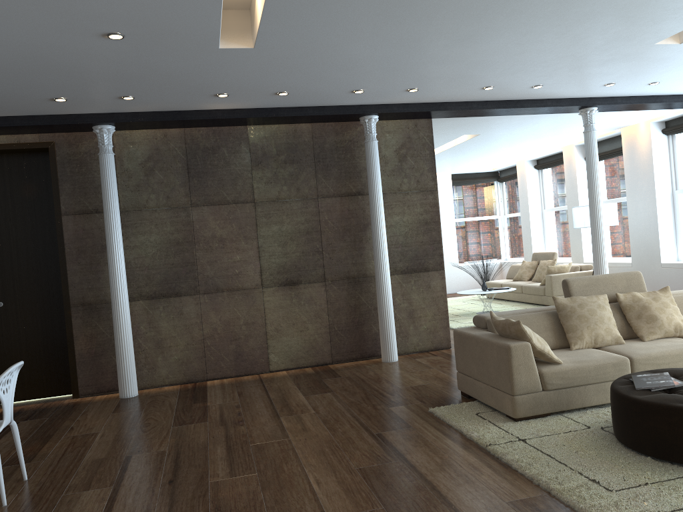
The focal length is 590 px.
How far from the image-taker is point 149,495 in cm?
357

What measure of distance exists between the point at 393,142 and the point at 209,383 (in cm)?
360

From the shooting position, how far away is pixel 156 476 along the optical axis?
12.8 feet

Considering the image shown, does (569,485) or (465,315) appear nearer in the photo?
(569,485)

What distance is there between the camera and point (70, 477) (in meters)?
4.02

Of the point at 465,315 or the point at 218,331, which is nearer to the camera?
the point at 218,331

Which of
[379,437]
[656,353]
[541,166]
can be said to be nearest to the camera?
[379,437]

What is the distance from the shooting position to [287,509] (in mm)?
3223

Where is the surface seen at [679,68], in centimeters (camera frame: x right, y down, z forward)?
(364, -202, 637)

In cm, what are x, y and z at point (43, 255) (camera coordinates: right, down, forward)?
(-333, -1, 661)

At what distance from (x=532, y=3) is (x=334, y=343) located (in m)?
4.31

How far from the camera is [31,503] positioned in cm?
362

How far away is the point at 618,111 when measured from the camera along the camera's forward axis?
7942 millimetres

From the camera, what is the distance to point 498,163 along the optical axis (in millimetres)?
13497

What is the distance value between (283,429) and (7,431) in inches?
105

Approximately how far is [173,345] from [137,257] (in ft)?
3.52

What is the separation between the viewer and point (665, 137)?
385 inches

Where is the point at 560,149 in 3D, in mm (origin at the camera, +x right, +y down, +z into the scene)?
(4504, -2187, 12158)

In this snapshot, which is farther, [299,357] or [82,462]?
[299,357]

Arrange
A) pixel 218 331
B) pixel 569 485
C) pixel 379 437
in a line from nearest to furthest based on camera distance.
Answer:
pixel 569 485, pixel 379 437, pixel 218 331

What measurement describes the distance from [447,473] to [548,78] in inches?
178

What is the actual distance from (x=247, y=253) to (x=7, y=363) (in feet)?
9.44

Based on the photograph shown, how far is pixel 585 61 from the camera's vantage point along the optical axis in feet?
18.9
